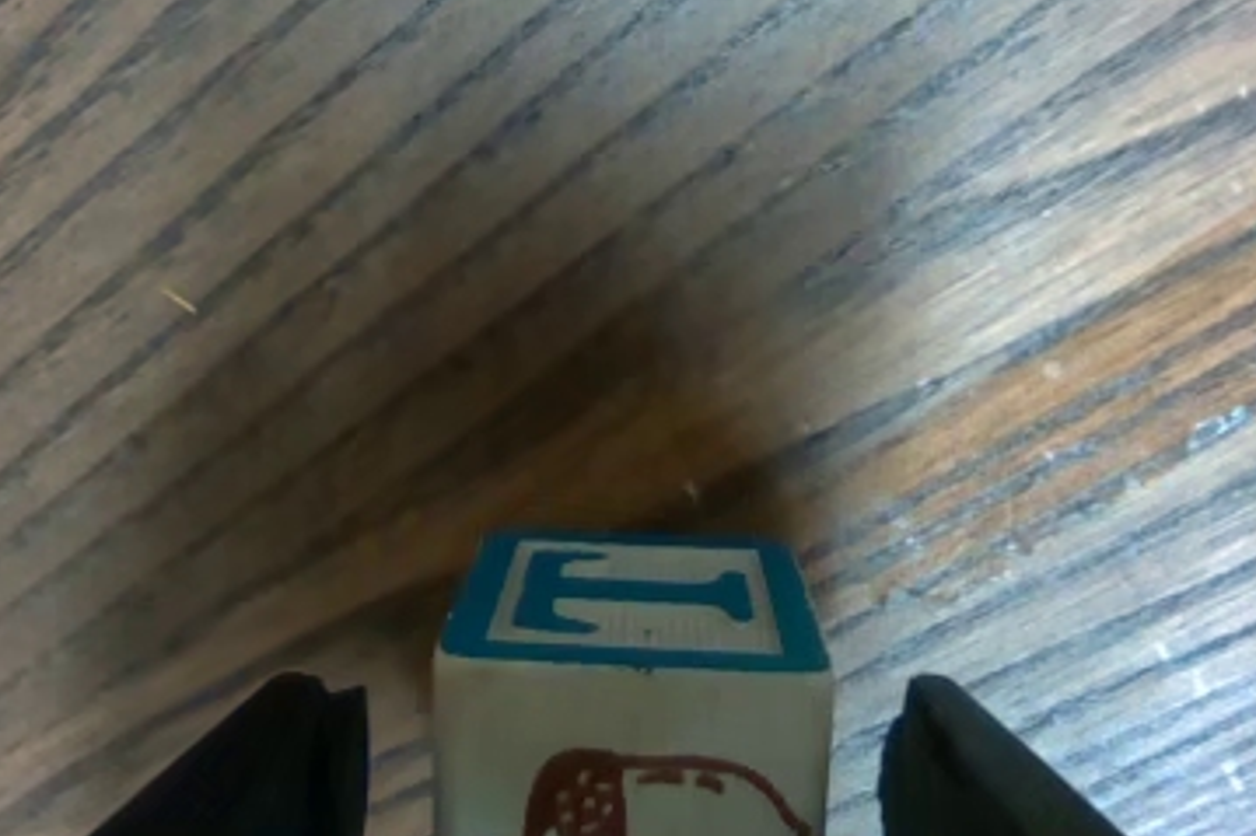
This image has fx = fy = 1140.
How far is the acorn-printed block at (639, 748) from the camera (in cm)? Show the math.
True size ≈ 2.9 cm
Edge pixels: (439, 748), (827, 748)
Size in pixels = 827 - 439 = 388 px
Distance from the camera = focal length * true size / size in pixels = 1140 * 2.9 / 388 = 8.5 cm
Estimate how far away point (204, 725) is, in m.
0.119
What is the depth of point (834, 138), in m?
0.105
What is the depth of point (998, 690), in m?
0.113
